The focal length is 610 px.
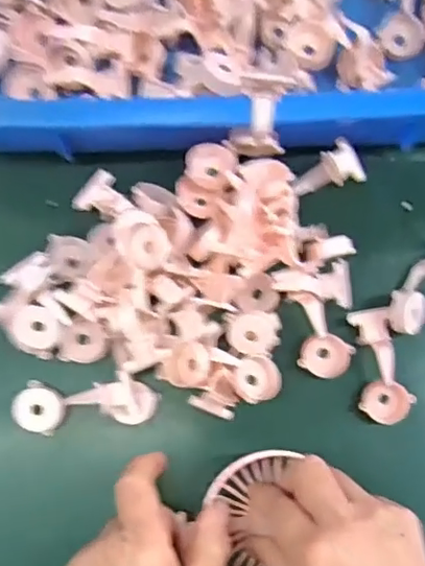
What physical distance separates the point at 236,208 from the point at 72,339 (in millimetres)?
136

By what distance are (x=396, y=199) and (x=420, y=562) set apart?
0.245 meters

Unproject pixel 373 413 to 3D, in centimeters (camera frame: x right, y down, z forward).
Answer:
(10.9, 8.9, 39.2)

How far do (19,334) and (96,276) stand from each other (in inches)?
2.37

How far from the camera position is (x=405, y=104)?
40.5 cm

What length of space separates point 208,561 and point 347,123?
291mm

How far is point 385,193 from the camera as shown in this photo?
439 millimetres

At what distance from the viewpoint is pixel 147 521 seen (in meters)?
0.314

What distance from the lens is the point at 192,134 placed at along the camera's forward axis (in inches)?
15.61

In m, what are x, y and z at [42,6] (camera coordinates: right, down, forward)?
(-0.107, -0.172, 0.438)

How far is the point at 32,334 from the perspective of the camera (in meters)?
0.378

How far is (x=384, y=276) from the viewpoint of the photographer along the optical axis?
41.2 centimetres

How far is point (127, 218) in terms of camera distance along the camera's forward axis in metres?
0.378

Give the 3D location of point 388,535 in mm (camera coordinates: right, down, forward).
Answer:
(94, 135, 300)

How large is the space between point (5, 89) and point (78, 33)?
0.059 meters

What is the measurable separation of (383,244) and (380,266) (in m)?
0.016

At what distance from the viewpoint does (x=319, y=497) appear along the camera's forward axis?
323mm

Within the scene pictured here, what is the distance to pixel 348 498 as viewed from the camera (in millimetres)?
317
